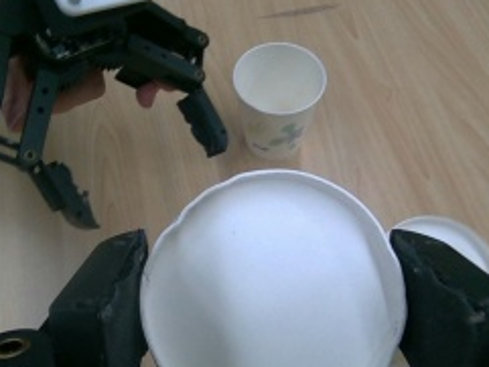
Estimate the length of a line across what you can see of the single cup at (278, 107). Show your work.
Actual size ≈ 9.2 cm
Endpoints: (278, 43), (278, 157)
Apparent size = 157 - 43 = 114 px
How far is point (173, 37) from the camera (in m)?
0.26
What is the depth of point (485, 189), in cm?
38.8
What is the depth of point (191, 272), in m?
0.09
